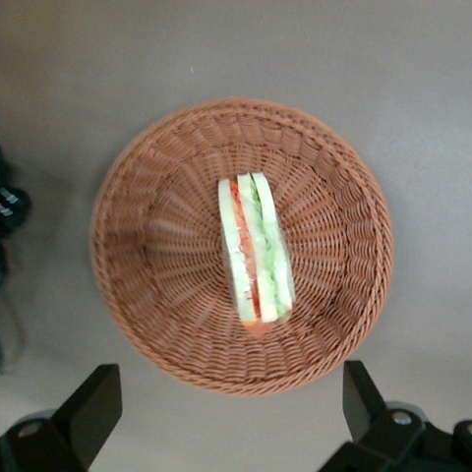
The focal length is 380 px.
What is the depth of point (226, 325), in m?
0.42
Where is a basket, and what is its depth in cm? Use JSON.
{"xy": [153, 295], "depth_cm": 41.9}
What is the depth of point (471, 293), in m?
0.42
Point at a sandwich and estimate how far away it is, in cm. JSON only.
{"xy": [254, 250], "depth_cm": 32.4}
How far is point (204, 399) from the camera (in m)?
0.46
